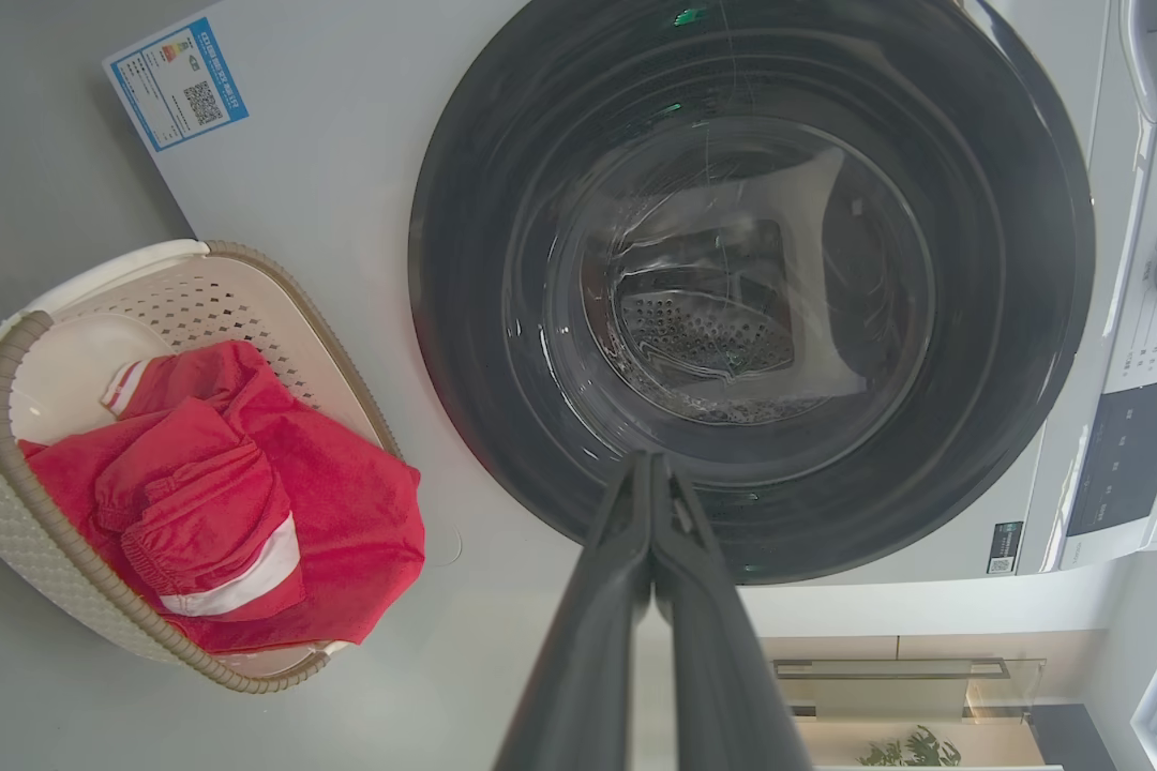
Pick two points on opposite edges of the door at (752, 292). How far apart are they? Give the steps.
Physical size: about 40.9 cm
Endpoints: (410, 292), (1090, 292)
Apparent size = 1090 - 410 = 680 px
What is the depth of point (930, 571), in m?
0.45
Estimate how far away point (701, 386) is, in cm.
43.4
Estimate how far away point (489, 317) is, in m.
0.36
